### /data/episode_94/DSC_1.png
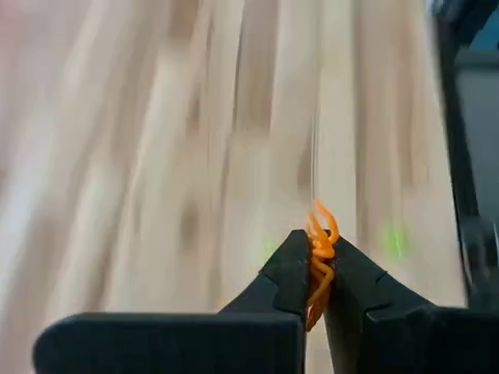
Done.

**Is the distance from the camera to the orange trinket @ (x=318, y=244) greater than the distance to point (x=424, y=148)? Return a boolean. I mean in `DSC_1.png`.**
false

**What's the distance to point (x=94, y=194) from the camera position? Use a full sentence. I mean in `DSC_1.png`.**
The range from the camera to point (x=94, y=194) is 344 mm.

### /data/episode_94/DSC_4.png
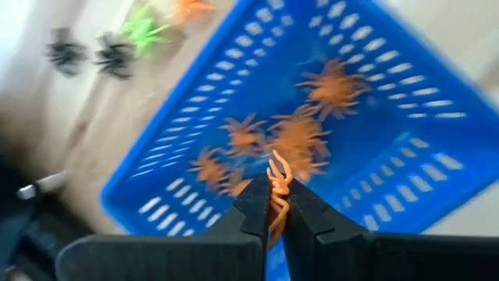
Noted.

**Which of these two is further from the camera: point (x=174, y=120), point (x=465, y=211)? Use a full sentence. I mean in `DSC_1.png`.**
Between point (x=174, y=120) and point (x=465, y=211), the more distant from the lens is point (x=174, y=120).

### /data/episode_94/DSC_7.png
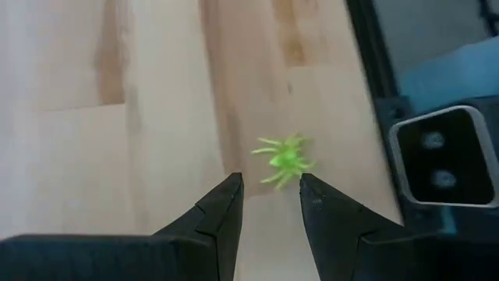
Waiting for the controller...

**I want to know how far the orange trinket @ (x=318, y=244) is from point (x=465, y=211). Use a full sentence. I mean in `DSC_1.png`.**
The segment joining the orange trinket @ (x=318, y=244) and point (x=465, y=211) has a length of 280 mm.

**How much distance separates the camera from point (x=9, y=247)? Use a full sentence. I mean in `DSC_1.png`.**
Point (x=9, y=247) has a depth from the camera of 333 mm.

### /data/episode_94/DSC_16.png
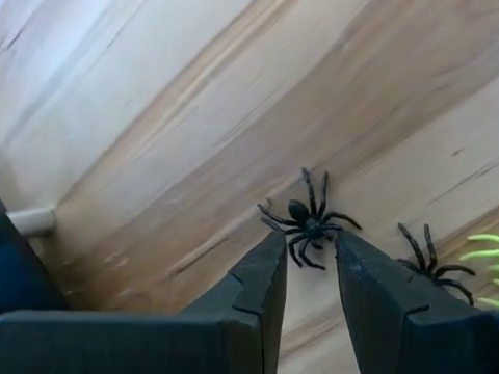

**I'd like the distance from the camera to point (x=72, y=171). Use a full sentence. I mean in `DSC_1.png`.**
Relative to the camera, point (x=72, y=171) sits at a depth of 356 mm.

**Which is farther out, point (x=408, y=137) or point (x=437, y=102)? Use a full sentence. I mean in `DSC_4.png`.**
Between point (x=408, y=137) and point (x=437, y=102), the object deeper in the scene is point (x=408, y=137).

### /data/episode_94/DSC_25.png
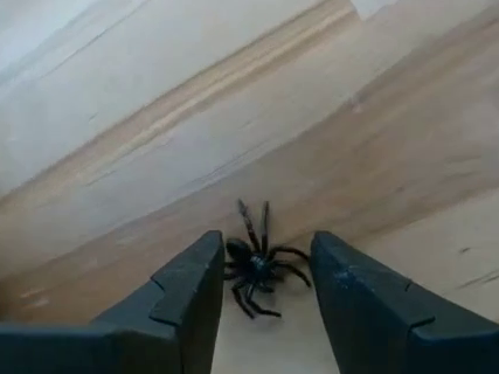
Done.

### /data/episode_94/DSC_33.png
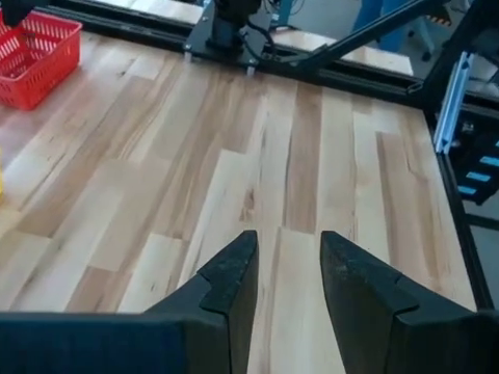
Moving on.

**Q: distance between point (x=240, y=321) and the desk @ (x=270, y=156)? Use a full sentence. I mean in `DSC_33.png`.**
Point (x=240, y=321) and the desk @ (x=270, y=156) are 394 mm apart.

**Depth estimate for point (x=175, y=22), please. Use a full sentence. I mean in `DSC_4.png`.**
The distance between the lens and point (x=175, y=22) is 159 mm.

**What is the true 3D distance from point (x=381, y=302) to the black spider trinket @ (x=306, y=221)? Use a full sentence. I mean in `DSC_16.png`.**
The straight-line distance between point (x=381, y=302) and the black spider trinket @ (x=306, y=221) is 47 mm.

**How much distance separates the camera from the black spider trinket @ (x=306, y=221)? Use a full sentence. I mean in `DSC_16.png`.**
The estimated depth of the black spider trinket @ (x=306, y=221) from the camera is 113 mm.

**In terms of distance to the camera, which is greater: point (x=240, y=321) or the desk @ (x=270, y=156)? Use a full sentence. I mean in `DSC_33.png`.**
As for point (x=240, y=321) and the desk @ (x=270, y=156), the farther away is the desk @ (x=270, y=156).

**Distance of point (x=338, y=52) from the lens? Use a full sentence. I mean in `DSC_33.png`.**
From where the picture was taken, point (x=338, y=52) is about 534 mm away.

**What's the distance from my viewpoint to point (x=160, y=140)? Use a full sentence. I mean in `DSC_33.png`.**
Point (x=160, y=140) sits 444 mm from the camera.

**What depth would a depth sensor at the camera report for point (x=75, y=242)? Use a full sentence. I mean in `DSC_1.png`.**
Point (x=75, y=242) appears at a camera distance of 328 mm.

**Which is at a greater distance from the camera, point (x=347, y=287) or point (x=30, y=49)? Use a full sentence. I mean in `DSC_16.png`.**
Depth comparison of point (x=347, y=287) and point (x=30, y=49): the farther is point (x=30, y=49).

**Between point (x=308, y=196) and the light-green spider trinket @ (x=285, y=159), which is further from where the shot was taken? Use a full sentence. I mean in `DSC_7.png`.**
Between point (x=308, y=196) and the light-green spider trinket @ (x=285, y=159), the one that lies farther from the camera is the light-green spider trinket @ (x=285, y=159).

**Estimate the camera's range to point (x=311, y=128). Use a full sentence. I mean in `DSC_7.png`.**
Measured from the camera, point (x=311, y=128) is 144 mm away.

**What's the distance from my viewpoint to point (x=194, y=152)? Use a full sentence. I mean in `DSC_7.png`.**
Point (x=194, y=152) appears at a camera distance of 130 mm.

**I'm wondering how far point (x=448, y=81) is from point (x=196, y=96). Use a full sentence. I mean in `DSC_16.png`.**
Measured in 3D, the distance from point (x=196, y=96) to point (x=448, y=81) is 82 mm.

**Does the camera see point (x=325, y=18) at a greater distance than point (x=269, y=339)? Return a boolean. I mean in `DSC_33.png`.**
true

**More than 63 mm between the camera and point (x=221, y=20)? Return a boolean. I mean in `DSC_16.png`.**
true

